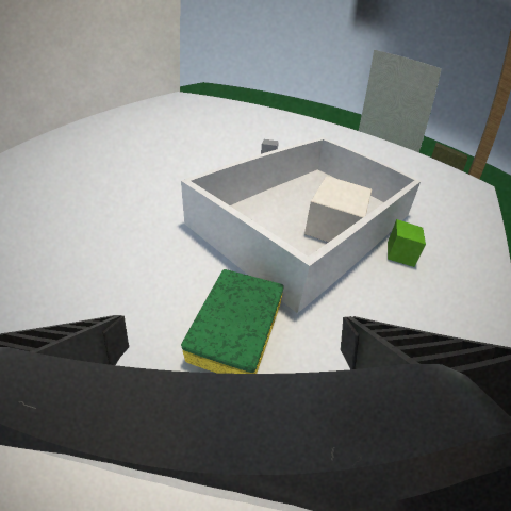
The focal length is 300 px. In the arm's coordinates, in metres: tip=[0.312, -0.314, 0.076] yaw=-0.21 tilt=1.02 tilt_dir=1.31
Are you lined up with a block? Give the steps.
Block: pixel (406, 243)
Spot straight below the gripper: (232, 418)
Gap right in the image ≈ 0.178 m
Gap up in the image ≈ 0.172 m
Image right, in the arm's axes = (cos(yaw), sin(yaw)) = (cos(-0.21), sin(-0.21)) = (0.978, -0.208)
Image up, in the arm's axes = (-sin(yaw), cos(yaw)) = (0.208, 0.978)
Move = gap right * image right + gap up * image up = 0.178 * (0.978, -0.208) + 0.172 * (0.208, 0.978) = (0.210, 0.131) m
New position = tip + move = (0.312, -0.314) + (0.210, 0.131) = (0.522, -0.183) m
Distance to move = sqrt(0.210^2 + 0.131^2) = 0.248 m
Lined up (within 0.02 m)? 0.248 >= 0.02, so no
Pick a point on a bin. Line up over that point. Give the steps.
Bin: pixel (284, 211)
Spot straight below the gripper: (232, 418)
Gap right in the image ≈ 0.051 m
Gap up in the image ≈ 0.256 m
Image right, in the arm's axes = (cos(yaw), sin(yaw)) = (cos(-0.21), sin(-0.21)) = (0.978, -0.208)
Image up, in the arm's axes = (-sin(yaw), cos(yaw)) = (0.208, 0.978)
Move = gap right * image right + gap up * image up = 0.051 * (0.978, -0.208) + 0.256 * (0.208, 0.978) = (0.103, 0.240) m
New position = tip + move = (0.312, -0.314) + (0.103, 0.240) = (0.415, -0.074) m
Distance to move = sqrt(0.103^2 + 0.240^2) = 0.261 m
Lined up before moving (within 0.02 m)? 0.261 >= 0.02, so no
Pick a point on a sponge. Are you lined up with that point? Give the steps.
Sponge: pixel (233, 324)
Spot straight below the gripper: (232, 418)
Gap right in the image ≈ -0.002 m
Gap up in the image ≈ 0.064 m
Image right, in the arm's axes = (cos(yaw), sin(yaw)) = (cos(-0.21), sin(-0.21)) = (0.978, -0.208)
Image up, in the arm's axes = (-sin(yaw), cos(yaw)) = (0.208, 0.978)
Move = gap right * image right + gap up * image up = -0.002 * (0.978, -0.208) + 0.064 * (0.208, 0.978) = (0.011, 0.063) m
New position = tip + move = (0.312, -0.314) + (0.011, 0.063) = (0.323, -0.251) m
Distance to move = sqrt(0.011^2 + 0.063^2) = 0.064 m
Lined up (within 0.02 m)? 0.064 >= 0.02, so no
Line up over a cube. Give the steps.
Cube: pixel (268, 146)
Spot straight below the gripper: (232, 418)
Gap right in the image ≈ 0.034 m
Gap up in the image ≈ 0.432 m
Image right, in the arm's axes = (cos(yaw), sin(yaw)) = (cos(-0.21), sin(-0.21)) = (0.978, -0.208)
Image up, in the arm's axes = (-sin(yaw), cos(yaw)) = (0.208, 0.978)
Move = gap right * image right + gap up * image up = 0.034 * (0.978, -0.208) + 0.432 * (0.208, 0.978) = (0.123, 0.415) m
New position = tip + move = (0.312, -0.314) + (0.123, 0.415) = (0.435, 0.101) m
Distance to move = sqrt(0.123^2 + 0.415^2) = 0.433 m
Lined up before moving (within 0.02 m)? 0.433 >= 0.02, so no
